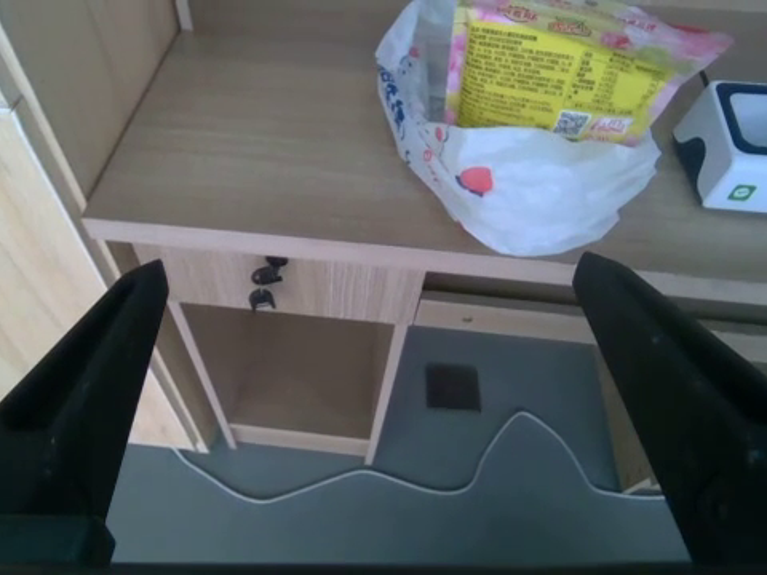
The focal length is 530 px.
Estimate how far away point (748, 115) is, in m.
0.47
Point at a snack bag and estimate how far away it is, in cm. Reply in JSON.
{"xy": [566, 66], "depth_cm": 38.4}
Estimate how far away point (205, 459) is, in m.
1.03
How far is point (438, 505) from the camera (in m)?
0.99
